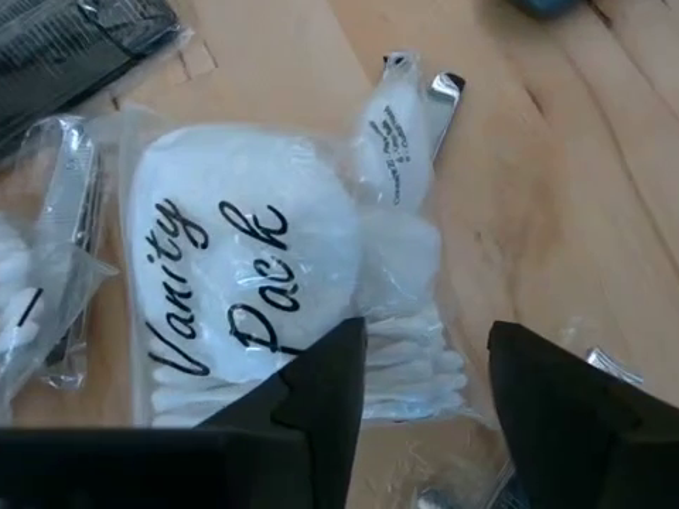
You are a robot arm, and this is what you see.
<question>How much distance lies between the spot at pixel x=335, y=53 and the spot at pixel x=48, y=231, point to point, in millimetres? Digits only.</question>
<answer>105</answer>
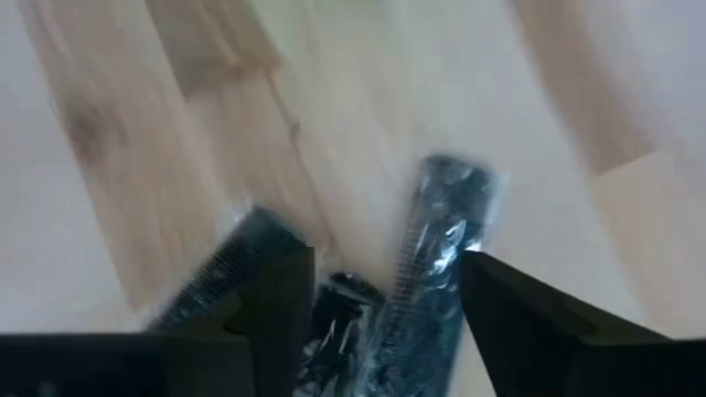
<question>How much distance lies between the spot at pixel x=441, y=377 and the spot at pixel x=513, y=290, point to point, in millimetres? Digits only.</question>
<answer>68</answer>
